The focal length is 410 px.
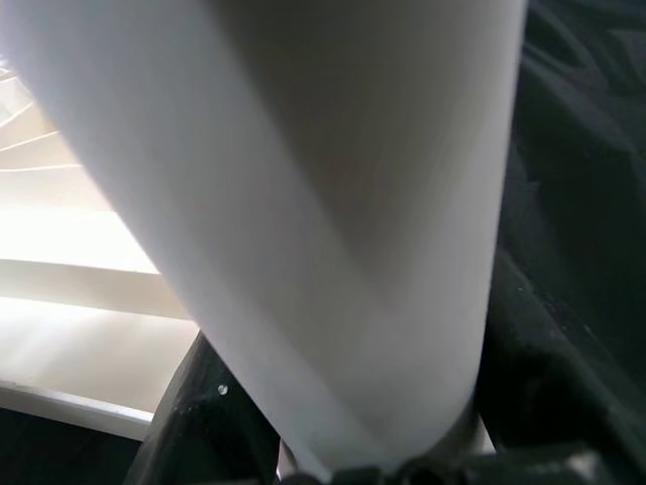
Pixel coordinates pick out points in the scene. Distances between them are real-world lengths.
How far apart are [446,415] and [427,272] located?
0.87 inches

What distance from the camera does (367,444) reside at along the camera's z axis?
6.1 cm

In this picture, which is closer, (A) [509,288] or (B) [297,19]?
(B) [297,19]

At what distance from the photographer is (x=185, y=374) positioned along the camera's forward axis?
6.5cm

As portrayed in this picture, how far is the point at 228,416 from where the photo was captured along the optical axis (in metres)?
0.061

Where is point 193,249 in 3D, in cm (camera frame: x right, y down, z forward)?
(-1.9, 0.2, 5.9)

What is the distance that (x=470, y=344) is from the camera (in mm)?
60

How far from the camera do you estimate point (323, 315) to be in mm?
62

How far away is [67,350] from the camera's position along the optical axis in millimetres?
201

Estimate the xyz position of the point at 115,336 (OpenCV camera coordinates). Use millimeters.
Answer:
(-106, 51, 206)

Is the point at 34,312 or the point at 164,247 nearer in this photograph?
the point at 164,247

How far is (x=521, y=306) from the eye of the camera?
62 mm

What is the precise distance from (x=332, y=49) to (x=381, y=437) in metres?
0.053

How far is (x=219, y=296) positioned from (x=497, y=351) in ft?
0.140

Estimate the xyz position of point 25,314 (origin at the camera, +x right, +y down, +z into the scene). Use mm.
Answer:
(-163, 42, 222)

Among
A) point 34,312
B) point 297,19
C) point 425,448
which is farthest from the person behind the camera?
point 34,312

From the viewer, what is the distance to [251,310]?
0.063 m

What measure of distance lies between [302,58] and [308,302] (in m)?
0.033

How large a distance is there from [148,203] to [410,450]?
0.053 metres

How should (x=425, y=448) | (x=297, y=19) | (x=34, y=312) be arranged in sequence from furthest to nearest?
1. (x=34, y=312)
2. (x=425, y=448)
3. (x=297, y=19)

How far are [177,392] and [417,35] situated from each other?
0.196 ft

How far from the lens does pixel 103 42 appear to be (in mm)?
45
